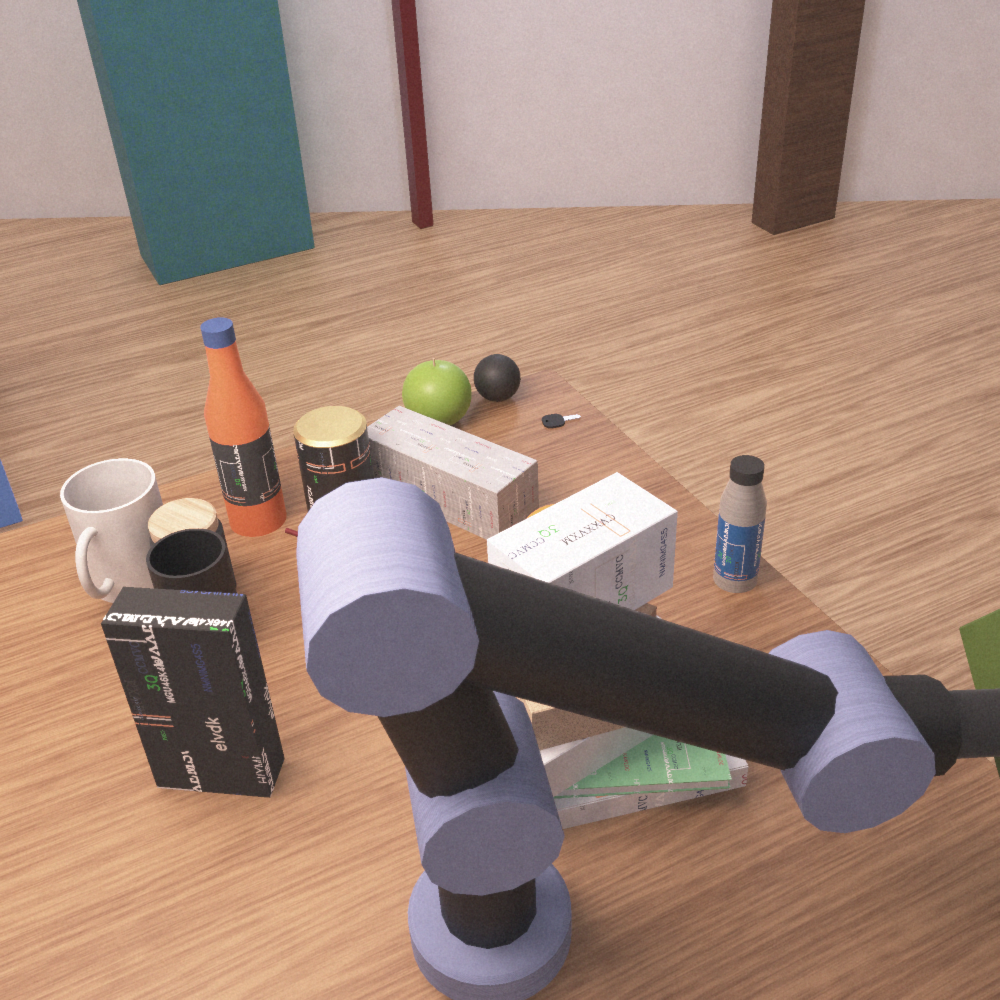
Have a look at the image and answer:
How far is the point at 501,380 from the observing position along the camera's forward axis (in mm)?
1337

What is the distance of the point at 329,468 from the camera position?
1137mm

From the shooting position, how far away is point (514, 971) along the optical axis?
2.448ft

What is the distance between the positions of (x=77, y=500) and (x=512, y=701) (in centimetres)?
57.3

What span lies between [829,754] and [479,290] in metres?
2.57

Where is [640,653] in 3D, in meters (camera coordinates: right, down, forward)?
(0.078, 0.085, 0.632)

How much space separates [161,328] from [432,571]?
2659mm

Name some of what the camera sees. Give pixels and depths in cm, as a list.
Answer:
- ball (497,377): 133.6 cm
- key (557,420): 133.1 cm

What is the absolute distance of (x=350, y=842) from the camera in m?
0.88

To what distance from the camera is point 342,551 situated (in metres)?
0.57

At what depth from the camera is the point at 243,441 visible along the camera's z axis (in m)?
1.11

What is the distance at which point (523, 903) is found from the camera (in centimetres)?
74.8

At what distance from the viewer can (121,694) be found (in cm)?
101.1

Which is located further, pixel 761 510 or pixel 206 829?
pixel 761 510

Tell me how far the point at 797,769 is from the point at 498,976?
0.24 meters

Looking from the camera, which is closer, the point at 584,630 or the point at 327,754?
the point at 584,630

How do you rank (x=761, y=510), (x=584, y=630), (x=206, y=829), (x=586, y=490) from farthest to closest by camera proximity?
(x=761, y=510), (x=206, y=829), (x=586, y=490), (x=584, y=630)

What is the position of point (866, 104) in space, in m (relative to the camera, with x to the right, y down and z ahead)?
(1.070, -1.155, 3.325)
